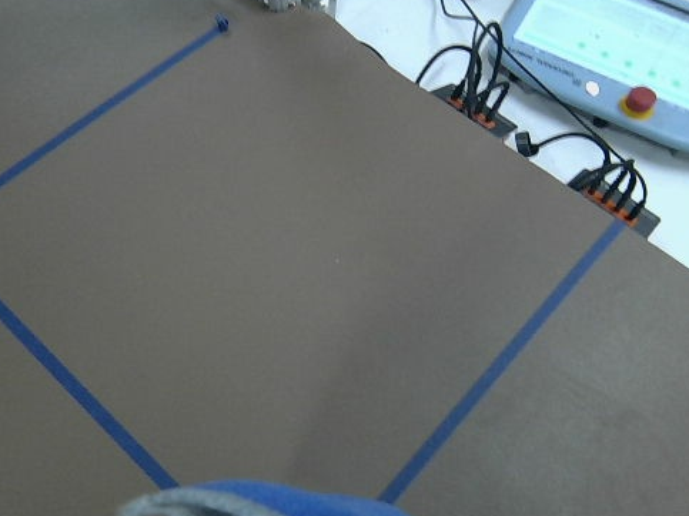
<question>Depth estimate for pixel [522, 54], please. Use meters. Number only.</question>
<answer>0.762</answer>
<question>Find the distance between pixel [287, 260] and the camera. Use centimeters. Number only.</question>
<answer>52.1</answer>
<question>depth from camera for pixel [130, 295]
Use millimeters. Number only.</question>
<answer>495</answer>
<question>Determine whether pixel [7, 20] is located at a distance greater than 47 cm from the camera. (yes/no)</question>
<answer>Yes</answer>
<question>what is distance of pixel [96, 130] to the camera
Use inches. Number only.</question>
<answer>22.5</answer>
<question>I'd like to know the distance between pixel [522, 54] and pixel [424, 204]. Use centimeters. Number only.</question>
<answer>30.7</answer>
